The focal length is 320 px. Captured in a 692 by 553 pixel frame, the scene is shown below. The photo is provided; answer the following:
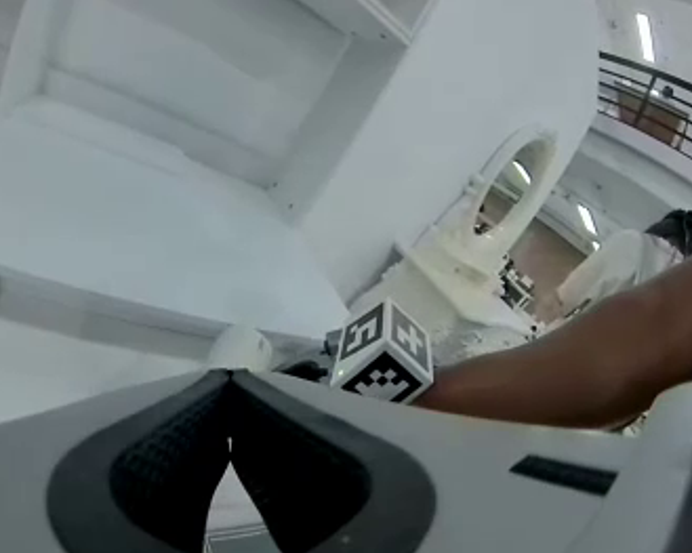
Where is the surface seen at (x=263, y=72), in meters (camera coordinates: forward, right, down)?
(0.693, -0.179, -0.521)

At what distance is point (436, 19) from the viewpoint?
2.827ft

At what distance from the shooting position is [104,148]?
45.5cm

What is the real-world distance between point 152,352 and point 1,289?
0.778 ft

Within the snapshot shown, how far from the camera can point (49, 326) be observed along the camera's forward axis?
29.8 centimetres

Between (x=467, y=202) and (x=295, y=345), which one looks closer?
(x=295, y=345)

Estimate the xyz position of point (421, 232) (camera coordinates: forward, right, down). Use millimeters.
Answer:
(1503, 346, -192)

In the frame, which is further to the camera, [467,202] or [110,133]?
[467,202]

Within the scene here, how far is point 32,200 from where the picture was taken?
26.0cm

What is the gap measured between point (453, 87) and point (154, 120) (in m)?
1.02

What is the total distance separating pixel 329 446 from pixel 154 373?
0.42 m

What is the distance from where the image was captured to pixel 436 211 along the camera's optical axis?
1.46 meters

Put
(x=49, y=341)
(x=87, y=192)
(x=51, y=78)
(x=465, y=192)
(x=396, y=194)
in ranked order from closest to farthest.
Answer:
(x=49, y=341) < (x=87, y=192) < (x=51, y=78) < (x=396, y=194) < (x=465, y=192)

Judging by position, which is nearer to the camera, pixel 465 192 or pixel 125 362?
pixel 125 362

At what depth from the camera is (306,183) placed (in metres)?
0.80

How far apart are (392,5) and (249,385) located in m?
0.89

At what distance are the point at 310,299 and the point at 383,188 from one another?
0.75m

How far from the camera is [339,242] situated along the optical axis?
1.27 metres

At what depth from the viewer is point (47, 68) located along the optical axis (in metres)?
0.40

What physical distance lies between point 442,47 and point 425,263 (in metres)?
0.82

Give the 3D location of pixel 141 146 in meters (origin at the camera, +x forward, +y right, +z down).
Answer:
(0.568, -0.444, -0.290)

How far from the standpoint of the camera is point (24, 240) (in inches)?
8.81

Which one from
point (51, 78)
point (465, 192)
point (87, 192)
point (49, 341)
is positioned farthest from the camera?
point (465, 192)
